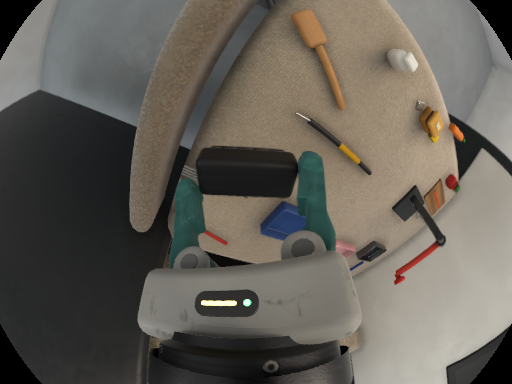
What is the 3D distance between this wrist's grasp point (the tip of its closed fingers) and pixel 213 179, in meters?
0.024

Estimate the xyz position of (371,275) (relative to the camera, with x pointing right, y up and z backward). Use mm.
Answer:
(567, -410, -651)

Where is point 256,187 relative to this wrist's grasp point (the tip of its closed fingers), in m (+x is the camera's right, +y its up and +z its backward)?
(0.007, -0.008, 0.003)

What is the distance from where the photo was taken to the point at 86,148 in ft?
1.326

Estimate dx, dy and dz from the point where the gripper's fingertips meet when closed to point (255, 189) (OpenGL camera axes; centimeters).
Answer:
(0.6, -1.0, 0.2)

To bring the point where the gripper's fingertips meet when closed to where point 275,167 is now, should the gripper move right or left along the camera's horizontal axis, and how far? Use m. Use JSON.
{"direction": "right", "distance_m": 0.019}

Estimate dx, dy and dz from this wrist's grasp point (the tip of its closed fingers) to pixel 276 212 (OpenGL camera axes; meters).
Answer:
(0.047, -0.052, -0.220)

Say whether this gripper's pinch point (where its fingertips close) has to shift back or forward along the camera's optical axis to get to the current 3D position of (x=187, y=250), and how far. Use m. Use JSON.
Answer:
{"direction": "back", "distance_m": 0.048}

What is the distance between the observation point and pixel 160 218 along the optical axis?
1.456 ft

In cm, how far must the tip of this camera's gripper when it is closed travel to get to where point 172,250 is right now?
7.1

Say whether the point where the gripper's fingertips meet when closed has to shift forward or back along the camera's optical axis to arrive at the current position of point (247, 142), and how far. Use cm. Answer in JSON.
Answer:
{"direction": "forward", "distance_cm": 13.8}

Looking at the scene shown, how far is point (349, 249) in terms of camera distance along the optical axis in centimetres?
45.8

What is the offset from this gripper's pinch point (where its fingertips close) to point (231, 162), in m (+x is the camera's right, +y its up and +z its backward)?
(-0.009, 0.007, 0.016)

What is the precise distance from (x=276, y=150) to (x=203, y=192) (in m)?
0.062

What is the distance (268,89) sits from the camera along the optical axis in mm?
207

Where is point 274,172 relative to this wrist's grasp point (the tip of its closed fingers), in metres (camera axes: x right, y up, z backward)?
(0.018, 0.001, 0.011)

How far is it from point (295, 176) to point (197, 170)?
65mm

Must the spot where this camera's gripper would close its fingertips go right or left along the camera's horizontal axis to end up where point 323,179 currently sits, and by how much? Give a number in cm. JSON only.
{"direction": "right", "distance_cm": 4.4}

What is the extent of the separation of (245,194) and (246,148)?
1.35 inches

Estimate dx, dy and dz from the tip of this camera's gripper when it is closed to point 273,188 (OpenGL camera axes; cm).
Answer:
(1.9, -0.9, 0.2)
